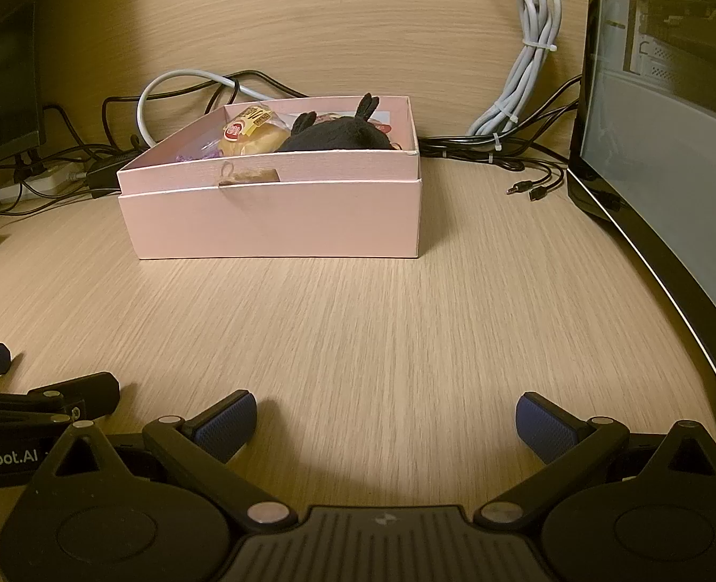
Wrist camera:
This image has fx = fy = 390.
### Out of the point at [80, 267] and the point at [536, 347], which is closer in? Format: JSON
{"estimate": "point at [536, 347]"}

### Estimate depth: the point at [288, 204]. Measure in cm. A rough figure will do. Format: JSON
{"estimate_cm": 22}

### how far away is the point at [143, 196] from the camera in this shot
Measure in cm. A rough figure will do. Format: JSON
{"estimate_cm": 23}

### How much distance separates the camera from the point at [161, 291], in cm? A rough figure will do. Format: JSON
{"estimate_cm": 23}

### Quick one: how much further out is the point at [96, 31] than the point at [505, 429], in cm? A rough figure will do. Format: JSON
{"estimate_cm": 20}

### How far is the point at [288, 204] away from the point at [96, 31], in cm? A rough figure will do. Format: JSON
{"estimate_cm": 44}

